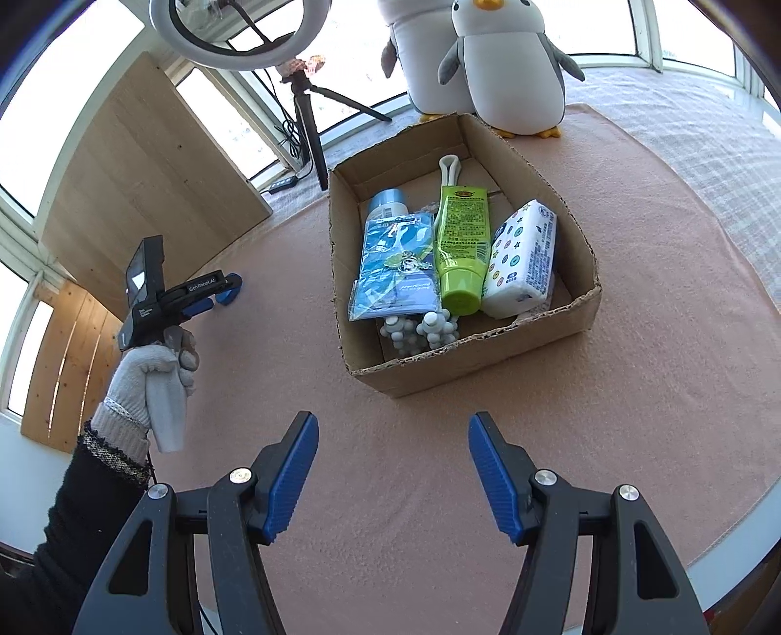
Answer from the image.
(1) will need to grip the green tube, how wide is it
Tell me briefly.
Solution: It's about 0.039 metres across.
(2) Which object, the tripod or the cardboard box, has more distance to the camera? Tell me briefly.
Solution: The tripod, it's more distant.
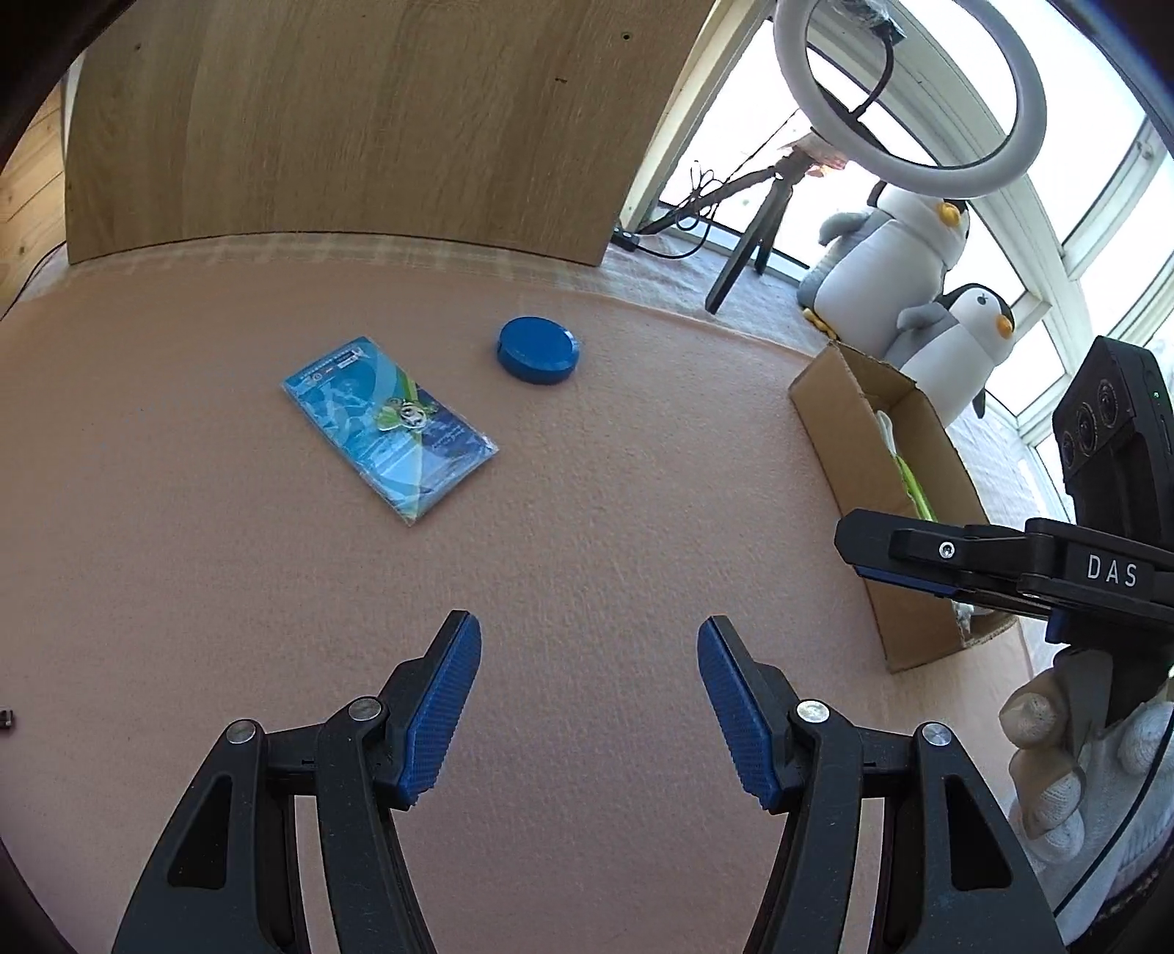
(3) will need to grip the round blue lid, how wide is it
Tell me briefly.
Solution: It's about 0.049 metres across.
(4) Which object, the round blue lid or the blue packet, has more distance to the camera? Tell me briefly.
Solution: The round blue lid, it's more distant.
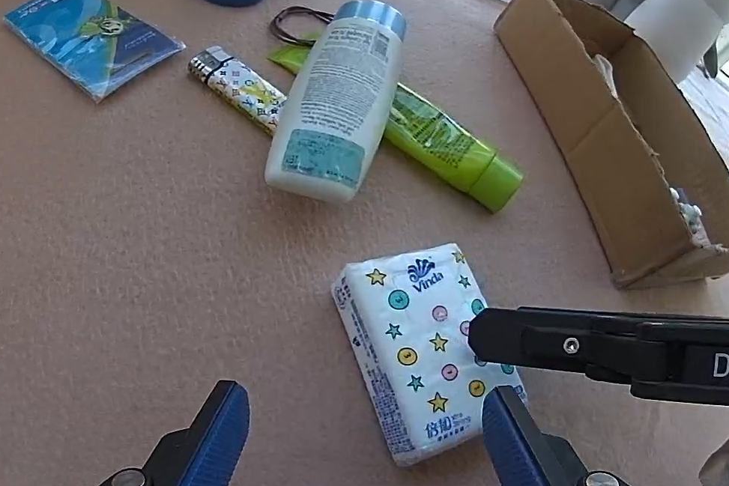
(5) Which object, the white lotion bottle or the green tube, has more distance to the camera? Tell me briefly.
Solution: The green tube, it's more distant.
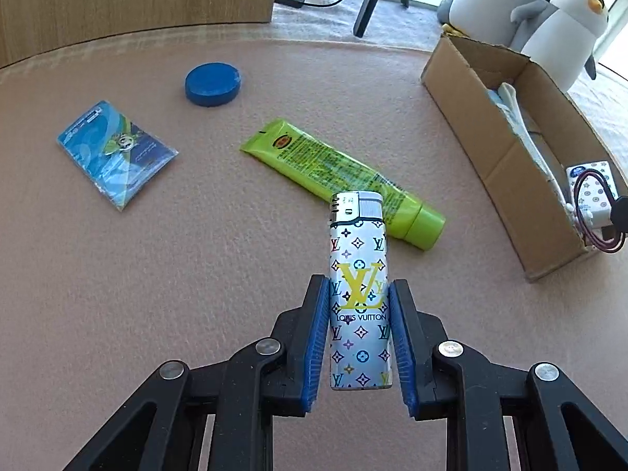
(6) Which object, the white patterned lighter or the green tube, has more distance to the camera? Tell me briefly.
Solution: The green tube, it's more distant.
